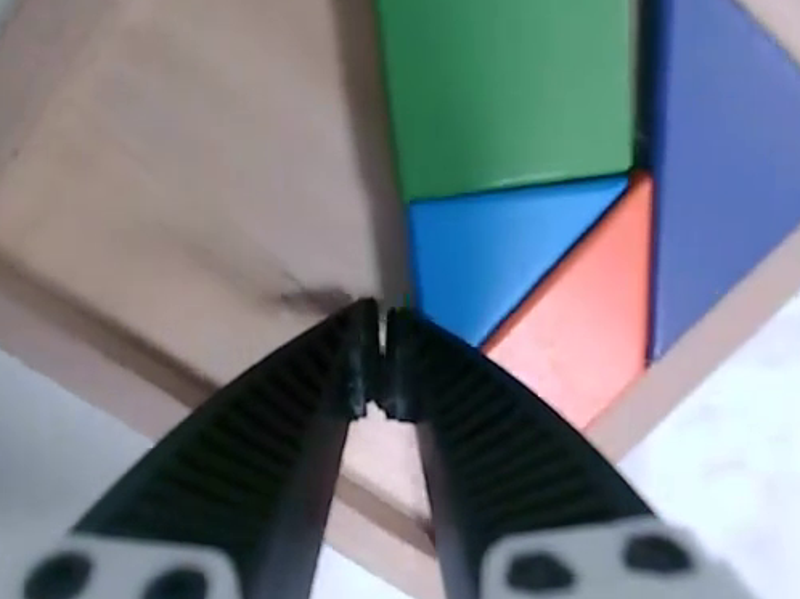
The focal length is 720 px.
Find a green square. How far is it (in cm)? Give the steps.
Position in the image: (508, 26)
Edge pixels: (386, 74), (631, 42)
Span in pixels = √((631 - 386)² + (74 - 42)²) = 247 px
Actual span ≈ 3.5 cm
Depth = focal length · actual span / span in pixels = 720 · 3.5 / 247 = 10.2 cm
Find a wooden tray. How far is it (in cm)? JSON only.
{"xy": [158, 187], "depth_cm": 11.4}
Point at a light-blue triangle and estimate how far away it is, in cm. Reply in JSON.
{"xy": [482, 249], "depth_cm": 11.3}
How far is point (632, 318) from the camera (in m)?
0.117
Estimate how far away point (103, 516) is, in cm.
8.4
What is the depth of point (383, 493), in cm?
13.4
